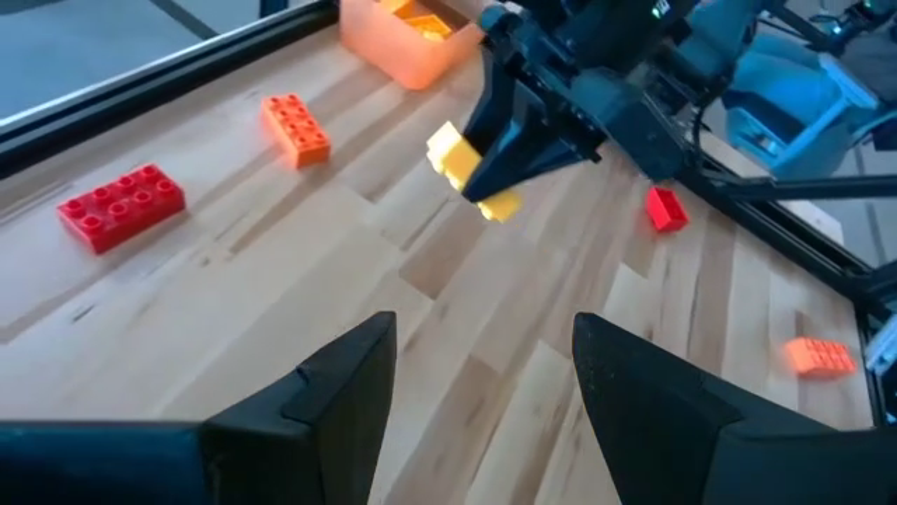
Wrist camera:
**Always grabbing the leftmost remaining item in view, which of the red block @ (104, 216) or the yellow block @ (453, 156) gets picked second?**
the yellow block

**Suppose a gust pushed the red block @ (104, 216) leftward in the camera's view. Would that bring it nearer to the yellow block @ (453, 156) side to side?**
no

